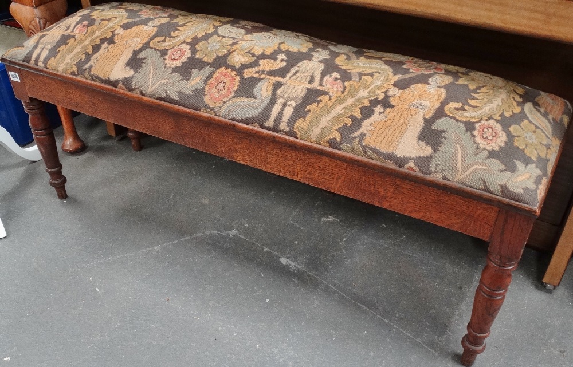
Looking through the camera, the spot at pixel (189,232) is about 2.41 metres away.
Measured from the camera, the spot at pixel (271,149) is 1.93 metres away.
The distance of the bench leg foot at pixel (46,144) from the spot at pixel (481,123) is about 1.32 metres.
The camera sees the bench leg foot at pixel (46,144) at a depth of 2.39 metres.
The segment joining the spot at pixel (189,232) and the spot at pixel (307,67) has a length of 0.73 metres.
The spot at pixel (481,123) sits 1.78 metres from the camera.
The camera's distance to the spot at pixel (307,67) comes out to 1.95 metres.
